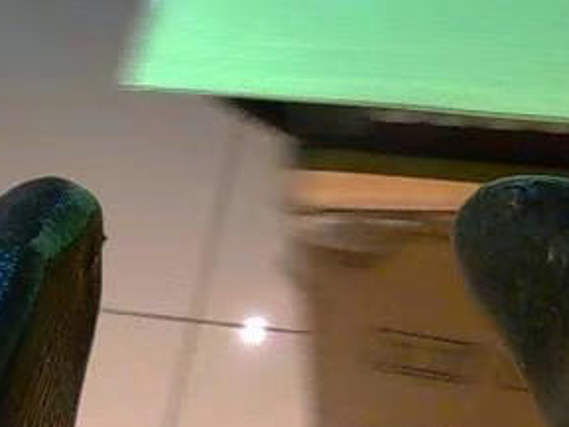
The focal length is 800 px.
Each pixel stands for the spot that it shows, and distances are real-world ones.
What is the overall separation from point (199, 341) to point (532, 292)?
76.0 centimetres

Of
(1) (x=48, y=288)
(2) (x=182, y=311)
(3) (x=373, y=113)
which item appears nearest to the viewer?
(1) (x=48, y=288)

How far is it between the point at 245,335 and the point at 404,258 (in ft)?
1.824

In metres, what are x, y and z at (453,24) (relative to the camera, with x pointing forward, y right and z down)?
(0.256, 0.054, -0.060)

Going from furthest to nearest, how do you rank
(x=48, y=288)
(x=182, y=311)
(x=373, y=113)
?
(x=182, y=311) > (x=373, y=113) > (x=48, y=288)

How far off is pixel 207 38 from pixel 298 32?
0.030 m

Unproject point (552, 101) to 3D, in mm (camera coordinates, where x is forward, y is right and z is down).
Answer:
(234, 77, -33)

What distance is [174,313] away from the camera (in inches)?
33.35

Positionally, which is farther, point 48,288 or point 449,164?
point 449,164

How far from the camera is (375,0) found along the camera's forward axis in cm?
26.4

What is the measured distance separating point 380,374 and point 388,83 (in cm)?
17.9

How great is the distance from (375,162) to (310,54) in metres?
0.047

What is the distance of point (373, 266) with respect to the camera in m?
0.298

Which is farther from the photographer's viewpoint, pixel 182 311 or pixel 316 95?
pixel 182 311

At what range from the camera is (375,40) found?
255 mm

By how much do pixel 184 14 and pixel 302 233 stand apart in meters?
0.088

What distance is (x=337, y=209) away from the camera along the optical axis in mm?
274

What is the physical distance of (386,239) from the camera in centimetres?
28.2

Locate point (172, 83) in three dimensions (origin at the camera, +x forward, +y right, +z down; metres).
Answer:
(0.252, -0.036, -0.041)

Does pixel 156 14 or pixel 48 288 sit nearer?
pixel 48 288

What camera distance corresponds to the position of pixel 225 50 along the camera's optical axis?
25.8cm

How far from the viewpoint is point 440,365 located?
36.1cm

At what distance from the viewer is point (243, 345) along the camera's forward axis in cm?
82.5
